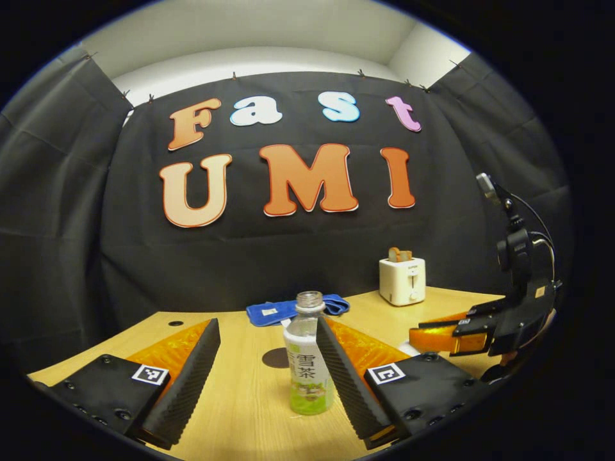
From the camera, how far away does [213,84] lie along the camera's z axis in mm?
697

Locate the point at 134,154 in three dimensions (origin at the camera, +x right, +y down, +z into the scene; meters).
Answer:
(-0.717, -0.390, 0.590)

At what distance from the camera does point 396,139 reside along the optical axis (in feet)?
2.617

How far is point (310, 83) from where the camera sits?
763mm

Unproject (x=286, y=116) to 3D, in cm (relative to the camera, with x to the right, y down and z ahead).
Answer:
(-6.0, -53.0, 71.7)

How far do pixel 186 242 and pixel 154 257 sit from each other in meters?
0.145

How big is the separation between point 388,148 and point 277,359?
92.9cm

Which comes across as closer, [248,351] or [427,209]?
[248,351]

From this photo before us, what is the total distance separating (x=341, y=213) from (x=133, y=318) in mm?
951

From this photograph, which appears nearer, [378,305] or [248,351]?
[248,351]

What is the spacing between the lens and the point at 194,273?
597 mm

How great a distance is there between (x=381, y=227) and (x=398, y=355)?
72.9 centimetres

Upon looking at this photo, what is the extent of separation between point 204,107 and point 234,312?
3.224ft

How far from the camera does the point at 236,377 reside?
26.5 centimetres

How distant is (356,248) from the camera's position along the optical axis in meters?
0.742

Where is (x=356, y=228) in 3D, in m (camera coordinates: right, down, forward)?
(0.181, -0.007, 0.738)

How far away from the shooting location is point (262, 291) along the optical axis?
65.4cm

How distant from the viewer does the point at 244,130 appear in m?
0.678

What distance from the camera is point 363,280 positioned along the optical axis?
76.8 centimetres

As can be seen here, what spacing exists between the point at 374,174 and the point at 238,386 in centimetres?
84.9
